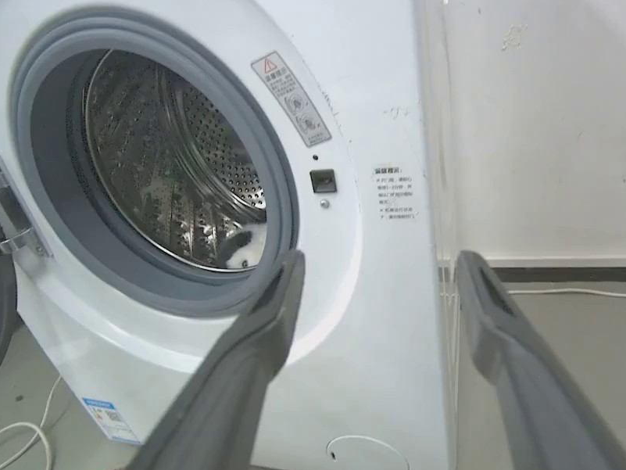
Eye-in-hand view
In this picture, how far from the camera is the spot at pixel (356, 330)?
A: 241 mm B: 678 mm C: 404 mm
C
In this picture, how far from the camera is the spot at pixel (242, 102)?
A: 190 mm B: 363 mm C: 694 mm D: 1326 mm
B
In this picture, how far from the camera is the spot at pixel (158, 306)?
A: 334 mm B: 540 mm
B
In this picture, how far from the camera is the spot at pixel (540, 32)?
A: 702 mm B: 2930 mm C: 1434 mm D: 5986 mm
A
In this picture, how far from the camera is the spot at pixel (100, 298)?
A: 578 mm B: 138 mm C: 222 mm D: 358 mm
A
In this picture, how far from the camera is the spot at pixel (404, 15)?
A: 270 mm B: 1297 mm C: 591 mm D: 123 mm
A
